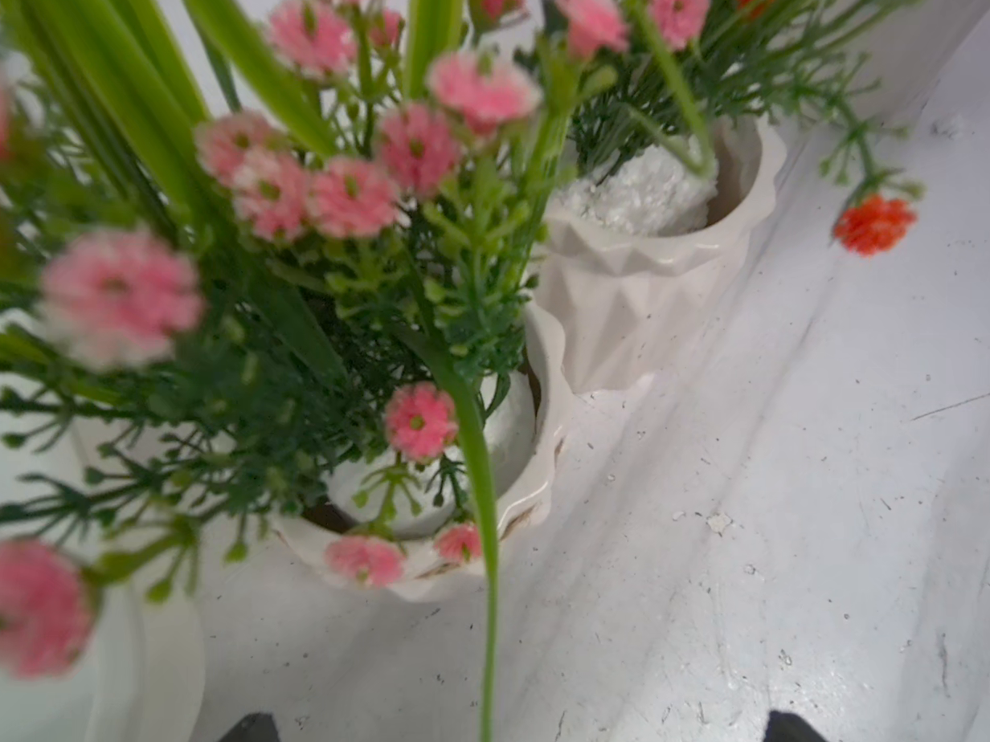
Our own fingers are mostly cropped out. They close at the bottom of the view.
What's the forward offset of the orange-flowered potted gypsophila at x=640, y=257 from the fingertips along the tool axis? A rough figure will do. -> about 8 cm
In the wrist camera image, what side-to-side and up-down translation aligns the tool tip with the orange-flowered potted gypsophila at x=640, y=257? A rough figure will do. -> right 3 cm / up 6 cm
